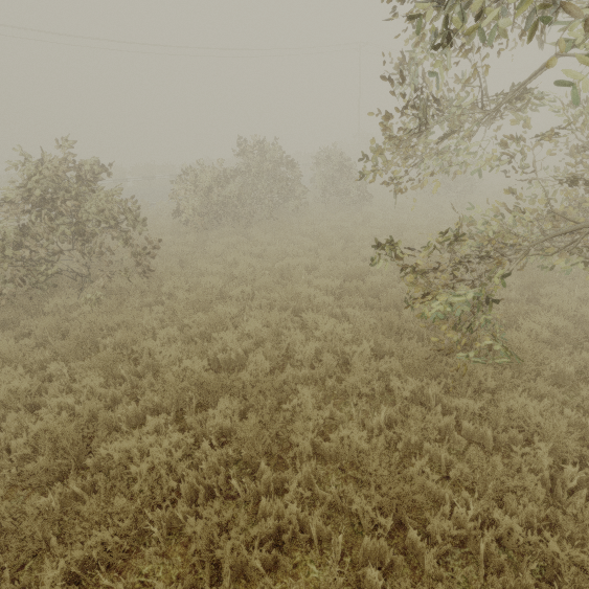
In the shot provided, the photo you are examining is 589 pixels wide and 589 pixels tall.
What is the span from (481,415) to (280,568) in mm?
3179

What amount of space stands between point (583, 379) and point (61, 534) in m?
7.68

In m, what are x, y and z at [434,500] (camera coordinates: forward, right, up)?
(3.78, 1.63, -2.38)

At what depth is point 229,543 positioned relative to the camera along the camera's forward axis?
3.10m

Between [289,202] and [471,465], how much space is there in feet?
43.5

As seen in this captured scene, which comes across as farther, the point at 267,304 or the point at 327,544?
the point at 267,304

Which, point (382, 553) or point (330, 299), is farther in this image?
point (330, 299)

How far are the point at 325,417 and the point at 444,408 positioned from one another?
1784 mm

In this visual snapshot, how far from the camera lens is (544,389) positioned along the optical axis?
15.4 feet

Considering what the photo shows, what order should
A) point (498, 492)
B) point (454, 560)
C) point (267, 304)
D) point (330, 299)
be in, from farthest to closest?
point (267, 304)
point (330, 299)
point (498, 492)
point (454, 560)

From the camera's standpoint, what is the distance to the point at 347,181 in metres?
16.5

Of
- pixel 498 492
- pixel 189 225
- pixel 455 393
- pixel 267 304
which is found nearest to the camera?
pixel 498 492

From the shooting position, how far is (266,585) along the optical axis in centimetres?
313

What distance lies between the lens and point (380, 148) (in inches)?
182

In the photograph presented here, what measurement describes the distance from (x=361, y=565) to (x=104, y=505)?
2.68 m

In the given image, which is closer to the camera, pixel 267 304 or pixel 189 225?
pixel 267 304

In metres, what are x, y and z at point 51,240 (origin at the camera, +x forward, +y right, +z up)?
(8.40, -5.86, 1.32)

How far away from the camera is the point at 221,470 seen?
4.09 meters

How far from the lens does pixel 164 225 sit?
1507 centimetres

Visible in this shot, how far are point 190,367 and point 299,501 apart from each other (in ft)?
8.73

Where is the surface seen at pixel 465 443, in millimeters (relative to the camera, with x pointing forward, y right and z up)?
(4280, 2245, -1947)

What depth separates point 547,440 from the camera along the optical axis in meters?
4.12

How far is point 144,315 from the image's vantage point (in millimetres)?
7555
